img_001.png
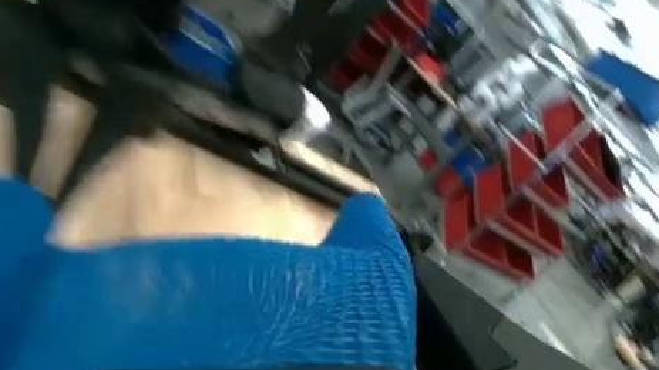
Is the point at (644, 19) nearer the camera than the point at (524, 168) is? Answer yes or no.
no
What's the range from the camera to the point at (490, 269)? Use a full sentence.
The point at (490, 269) appears at a camera distance of 3.48 m.
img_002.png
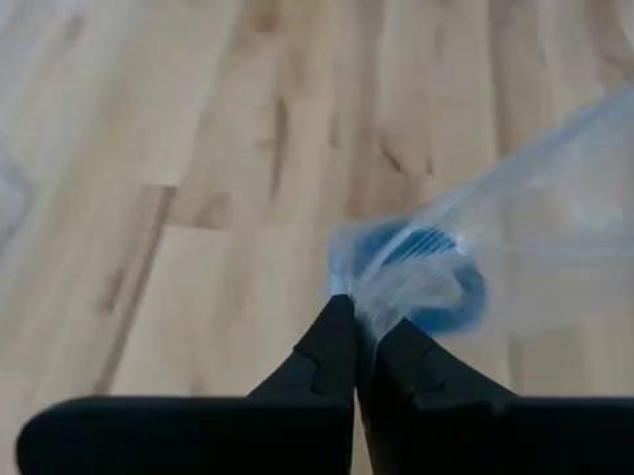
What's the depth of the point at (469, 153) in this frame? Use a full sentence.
Seen from the camera, the point at (469, 153) lies at a depth of 0.31 m.
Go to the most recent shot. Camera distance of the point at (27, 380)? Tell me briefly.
The point at (27, 380) sits 0.24 m from the camera.
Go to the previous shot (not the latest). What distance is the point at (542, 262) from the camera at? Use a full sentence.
Along the camera's viewing axis, the point at (542, 262) is 3.59 m out.
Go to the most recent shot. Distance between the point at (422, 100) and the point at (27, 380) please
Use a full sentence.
The estimated distance from the point at (27, 380) to the point at (422, 100) is 0.33 m.
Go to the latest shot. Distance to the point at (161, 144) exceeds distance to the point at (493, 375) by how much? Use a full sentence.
The distance from the camera to the point at (161, 144) exceeds that to the point at (493, 375) by 0.08 m.
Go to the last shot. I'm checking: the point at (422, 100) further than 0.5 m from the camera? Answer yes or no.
no
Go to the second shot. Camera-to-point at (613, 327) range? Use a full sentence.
The range from the camera to the point at (613, 327) is 0.25 m.
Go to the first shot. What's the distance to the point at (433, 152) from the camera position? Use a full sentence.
The camera is separated from the point at (433, 152) by 3.65 m.
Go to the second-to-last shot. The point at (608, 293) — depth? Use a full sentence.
The point at (608, 293) has a depth from the camera of 3.92 m.
